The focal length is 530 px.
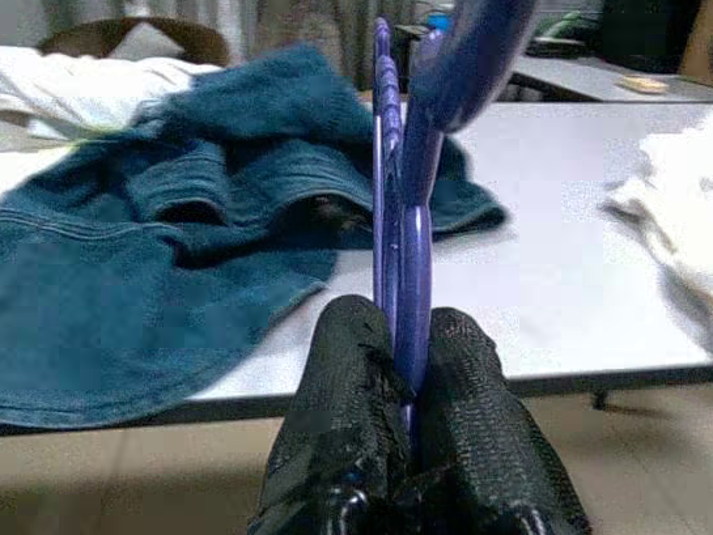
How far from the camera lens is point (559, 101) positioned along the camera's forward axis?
106.7cm

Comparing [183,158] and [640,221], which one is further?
[640,221]

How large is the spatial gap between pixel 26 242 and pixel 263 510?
1.010 ft

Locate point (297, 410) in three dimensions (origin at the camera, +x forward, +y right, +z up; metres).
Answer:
(0.065, -0.007, -0.018)

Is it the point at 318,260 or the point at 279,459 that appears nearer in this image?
the point at 279,459

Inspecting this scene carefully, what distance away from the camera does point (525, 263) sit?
0.387 meters

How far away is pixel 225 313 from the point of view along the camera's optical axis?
0.295m

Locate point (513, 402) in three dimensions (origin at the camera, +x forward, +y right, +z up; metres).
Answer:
(0.069, 0.020, -0.018)

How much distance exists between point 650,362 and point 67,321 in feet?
1.037

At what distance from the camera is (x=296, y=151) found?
354mm

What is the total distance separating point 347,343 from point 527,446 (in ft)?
0.086

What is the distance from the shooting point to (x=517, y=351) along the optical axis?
298 millimetres

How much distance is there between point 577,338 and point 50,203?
1.132ft

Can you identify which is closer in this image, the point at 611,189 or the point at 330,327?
the point at 330,327

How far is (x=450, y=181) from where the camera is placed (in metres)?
0.427

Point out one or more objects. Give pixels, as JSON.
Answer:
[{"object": "purple wire", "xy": [400, 246]}]

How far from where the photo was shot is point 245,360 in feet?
0.922

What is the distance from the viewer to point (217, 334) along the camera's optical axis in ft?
0.926
